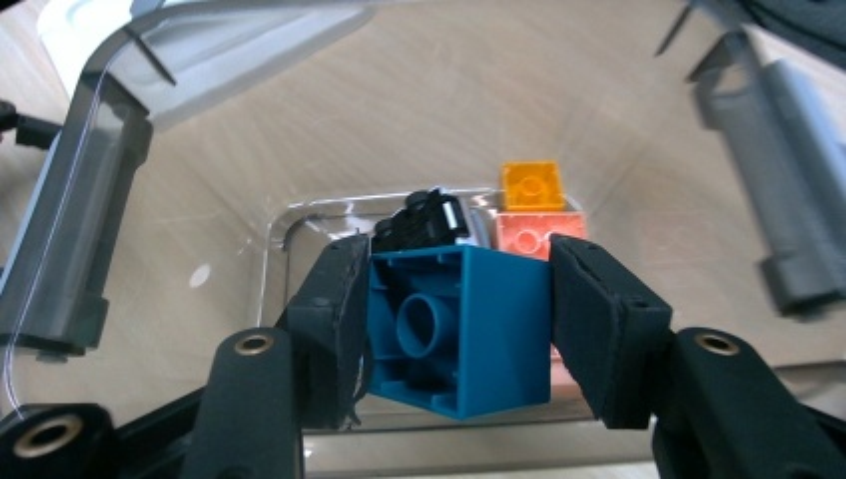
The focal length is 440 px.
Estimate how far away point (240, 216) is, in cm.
27.5
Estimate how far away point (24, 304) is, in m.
0.122
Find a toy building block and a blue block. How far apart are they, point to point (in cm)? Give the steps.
Toy building block: pixel (533, 188), depth ≈ 24.7 cm
Blue block: pixel (459, 302), depth ≈ 9.0 cm
Difference across the image ≈ 6.9 cm
Depth difference = 24.7 - 9.0 = 15.7 cm
Distance = √(difference across the image² + depth difference²) = √(6.9² + 15.7²) = 17.1 cm
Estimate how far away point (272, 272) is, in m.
0.258
